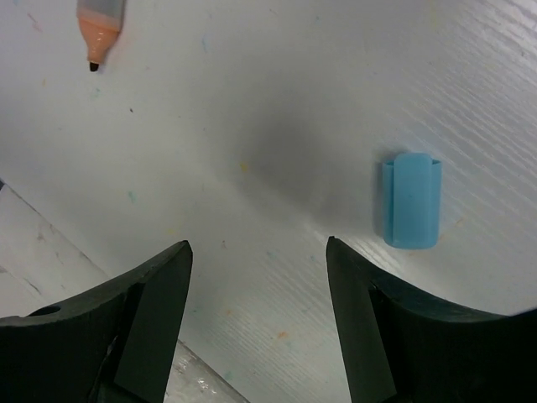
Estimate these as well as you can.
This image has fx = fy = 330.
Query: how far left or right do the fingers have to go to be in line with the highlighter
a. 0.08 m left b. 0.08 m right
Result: a. 0.08 m left
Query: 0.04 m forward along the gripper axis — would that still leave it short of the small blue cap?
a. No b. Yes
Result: a. No
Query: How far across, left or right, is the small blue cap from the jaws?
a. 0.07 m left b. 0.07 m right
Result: b. 0.07 m right
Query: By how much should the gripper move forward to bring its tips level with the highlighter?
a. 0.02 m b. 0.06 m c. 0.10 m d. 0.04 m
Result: c. 0.10 m
